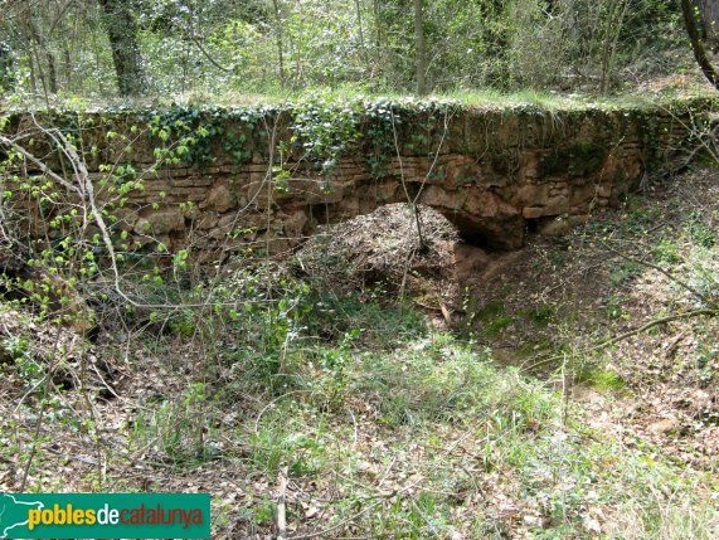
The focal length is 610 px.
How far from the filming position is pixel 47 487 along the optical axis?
10.8 ft

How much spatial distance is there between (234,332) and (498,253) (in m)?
4.47

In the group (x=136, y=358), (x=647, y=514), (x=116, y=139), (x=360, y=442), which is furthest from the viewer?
(x=116, y=139)

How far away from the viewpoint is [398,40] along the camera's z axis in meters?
10.7

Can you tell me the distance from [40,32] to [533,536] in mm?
7556

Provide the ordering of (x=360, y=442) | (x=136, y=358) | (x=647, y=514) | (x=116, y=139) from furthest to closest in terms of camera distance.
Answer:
(x=116, y=139), (x=136, y=358), (x=360, y=442), (x=647, y=514)

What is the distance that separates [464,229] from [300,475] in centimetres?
539

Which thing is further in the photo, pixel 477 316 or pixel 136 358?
pixel 477 316

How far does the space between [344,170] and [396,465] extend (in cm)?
407

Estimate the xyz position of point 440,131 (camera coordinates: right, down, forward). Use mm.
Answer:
(1003, -1724, 7540)

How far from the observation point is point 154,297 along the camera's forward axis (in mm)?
5628

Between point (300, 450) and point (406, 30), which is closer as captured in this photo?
point (300, 450)

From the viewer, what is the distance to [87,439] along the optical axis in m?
3.86

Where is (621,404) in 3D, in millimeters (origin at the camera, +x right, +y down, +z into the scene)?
(2408, 1238, 5576)

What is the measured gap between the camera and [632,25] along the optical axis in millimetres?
11480

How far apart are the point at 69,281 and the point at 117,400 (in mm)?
1952

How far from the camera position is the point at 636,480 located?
12.8 ft

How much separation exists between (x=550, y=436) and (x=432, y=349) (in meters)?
1.83

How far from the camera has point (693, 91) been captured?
9.24 metres

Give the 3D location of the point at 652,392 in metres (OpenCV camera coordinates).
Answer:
(2.73, 1.13, 5.63)

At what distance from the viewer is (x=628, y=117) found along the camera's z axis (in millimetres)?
8591

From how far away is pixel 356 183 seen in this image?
24.2 feet

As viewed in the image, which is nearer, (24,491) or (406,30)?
(24,491)
